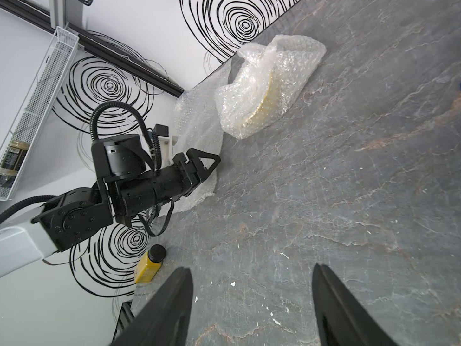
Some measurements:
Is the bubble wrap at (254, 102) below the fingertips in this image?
no
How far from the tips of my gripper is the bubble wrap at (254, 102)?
278 millimeters
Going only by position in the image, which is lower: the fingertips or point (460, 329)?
point (460, 329)
